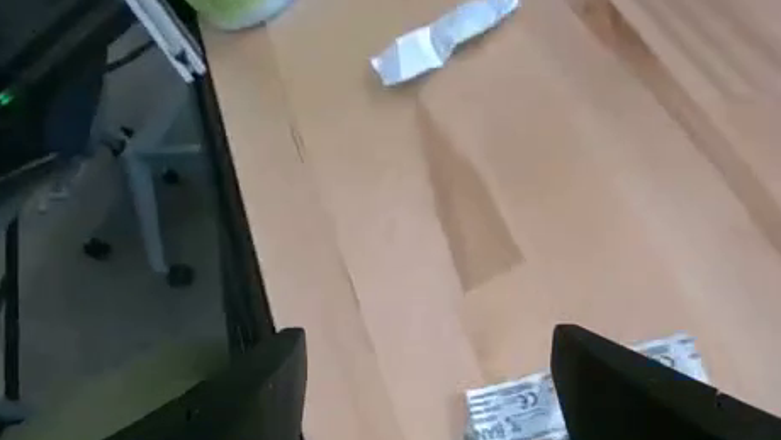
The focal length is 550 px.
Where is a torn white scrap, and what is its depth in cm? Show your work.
Position in the image: (418, 53)
Opposite edges: (378, 73), (518, 0)
Size in the image = sqrt((518 - 378)**2 + (73 - 0)**2) = 158 px
True size ~ 8.3 cm
Depth = focal length * true size / size in the image = 550 * 8.3 / 158 = 28.9 cm
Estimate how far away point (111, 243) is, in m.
1.714
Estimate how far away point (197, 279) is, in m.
1.488
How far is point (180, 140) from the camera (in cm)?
157.5
